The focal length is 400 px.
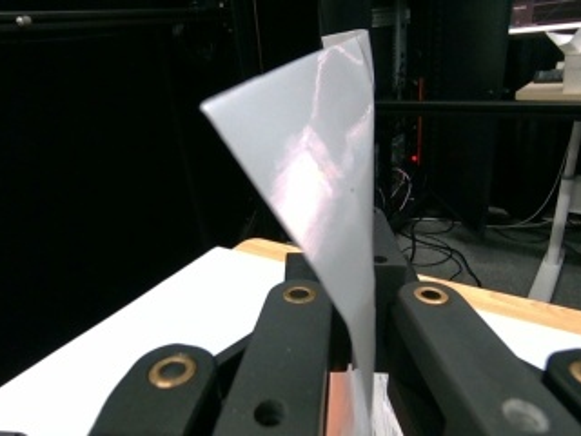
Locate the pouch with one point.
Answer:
(324, 171)

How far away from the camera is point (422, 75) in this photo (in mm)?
1847

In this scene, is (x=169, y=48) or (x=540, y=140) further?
(x=540, y=140)

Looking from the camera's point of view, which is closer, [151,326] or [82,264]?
[151,326]

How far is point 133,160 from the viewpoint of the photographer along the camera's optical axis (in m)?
1.215

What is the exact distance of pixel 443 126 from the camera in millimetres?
1714

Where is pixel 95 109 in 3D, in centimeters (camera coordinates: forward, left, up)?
(109.3, 52.9, 29.4)

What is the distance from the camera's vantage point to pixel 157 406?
0.051 metres

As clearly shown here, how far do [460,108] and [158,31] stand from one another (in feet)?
2.984

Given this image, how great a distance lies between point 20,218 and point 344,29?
114.8 centimetres

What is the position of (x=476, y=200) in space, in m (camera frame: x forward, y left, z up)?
(1.544, -0.746, 0.069)

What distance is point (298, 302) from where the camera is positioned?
0.073 metres

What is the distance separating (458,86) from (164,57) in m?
1.114

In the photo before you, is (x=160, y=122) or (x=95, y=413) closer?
(x=95, y=413)

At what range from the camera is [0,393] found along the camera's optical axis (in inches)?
16.44

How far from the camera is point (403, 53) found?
1856 mm

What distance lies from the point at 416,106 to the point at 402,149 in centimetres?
91.3

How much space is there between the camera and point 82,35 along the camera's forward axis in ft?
3.391
